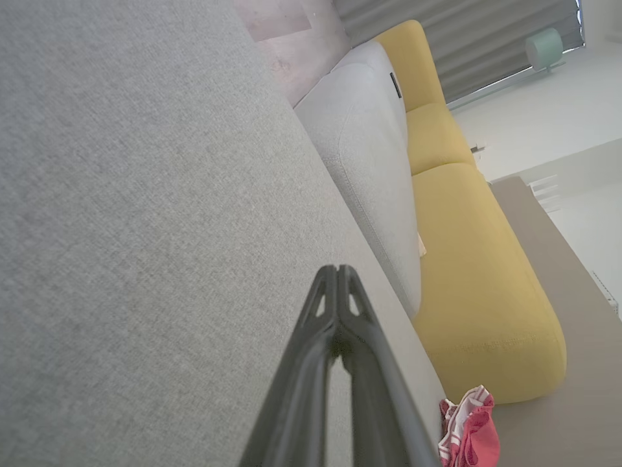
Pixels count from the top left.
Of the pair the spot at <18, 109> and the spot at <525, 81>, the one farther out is the spot at <525, 81>.
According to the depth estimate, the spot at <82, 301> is 12cm from the camera.
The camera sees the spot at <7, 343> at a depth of 10cm.
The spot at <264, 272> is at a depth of 22cm.
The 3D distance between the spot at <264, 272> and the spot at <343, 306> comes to 14cm.
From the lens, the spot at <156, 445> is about 13cm away.
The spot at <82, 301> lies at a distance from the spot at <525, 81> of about 380cm.
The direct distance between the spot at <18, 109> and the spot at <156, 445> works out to 14cm.
